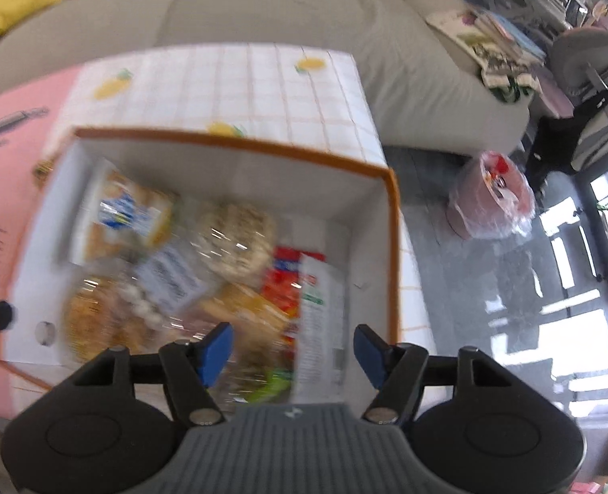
Please report the distance between the lens and the box at (235, 143). No need to be exact.
22 cm
Where along the depth axis is the spot at (234, 138), counting from the camera? No need to be exact.
22 cm
Would you say the plastic liner at (491, 197) sits under 100 cm away from the camera? True or false?
true
Say which is nearer to the lens: the spot at (536, 311) or the spot at (279, 308).
the spot at (279, 308)
farther from camera: the spot at (516, 405) or the spot at (448, 301)?
the spot at (448, 301)
Depth check: which is nearer the camera, the spot at (370, 199) or the spot at (127, 302)?
the spot at (127, 302)
